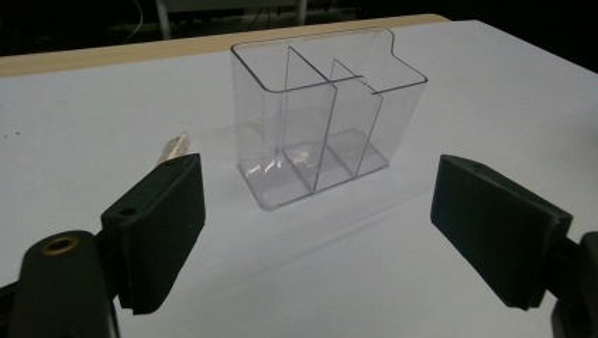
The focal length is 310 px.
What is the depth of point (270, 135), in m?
0.177
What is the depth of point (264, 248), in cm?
20.5
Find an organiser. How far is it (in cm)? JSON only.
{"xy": [326, 89], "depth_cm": 17.0}
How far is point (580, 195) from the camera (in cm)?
27.4
